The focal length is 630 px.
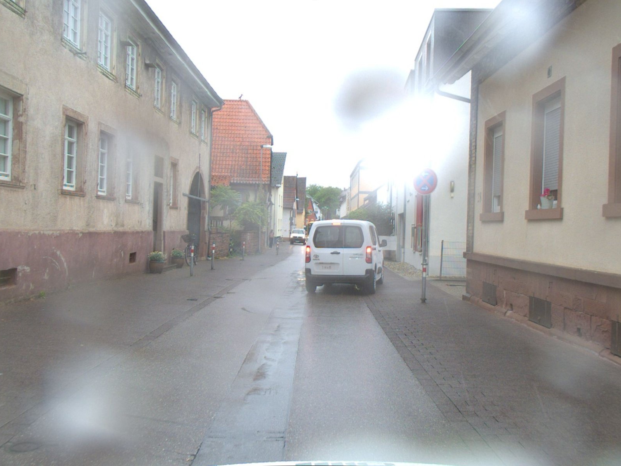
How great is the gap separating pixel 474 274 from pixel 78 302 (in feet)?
27.5

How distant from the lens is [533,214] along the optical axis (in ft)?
34.5

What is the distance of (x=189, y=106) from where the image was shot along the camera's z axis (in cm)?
2459

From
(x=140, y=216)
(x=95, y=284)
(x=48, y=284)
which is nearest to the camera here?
(x=48, y=284)

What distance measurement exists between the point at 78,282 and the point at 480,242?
350 inches

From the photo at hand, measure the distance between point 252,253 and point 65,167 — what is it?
24.1 meters

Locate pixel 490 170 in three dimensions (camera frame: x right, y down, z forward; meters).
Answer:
(3.85, -1.28, 13.41)

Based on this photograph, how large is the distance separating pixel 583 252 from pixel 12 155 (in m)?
9.59

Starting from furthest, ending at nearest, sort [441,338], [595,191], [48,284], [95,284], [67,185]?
[95,284] > [67,185] > [48,284] > [441,338] > [595,191]

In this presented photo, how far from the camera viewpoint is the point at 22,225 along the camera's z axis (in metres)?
11.2

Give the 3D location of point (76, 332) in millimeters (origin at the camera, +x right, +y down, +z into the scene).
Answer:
(-3240, 1306, 8691)

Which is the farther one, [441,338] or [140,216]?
[140,216]

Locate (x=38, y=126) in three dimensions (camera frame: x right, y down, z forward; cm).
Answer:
(-508, -191, 1171)

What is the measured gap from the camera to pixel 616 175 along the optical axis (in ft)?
25.9

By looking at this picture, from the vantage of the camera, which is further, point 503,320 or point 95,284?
point 95,284

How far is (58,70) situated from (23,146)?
2131mm

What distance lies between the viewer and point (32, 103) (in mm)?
11444

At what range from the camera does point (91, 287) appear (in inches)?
568

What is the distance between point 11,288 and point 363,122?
309 inches

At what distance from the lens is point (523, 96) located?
11.4m

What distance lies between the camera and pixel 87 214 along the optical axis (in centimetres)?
1420

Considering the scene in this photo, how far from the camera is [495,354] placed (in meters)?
8.08

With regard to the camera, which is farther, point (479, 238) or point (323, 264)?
point (323, 264)
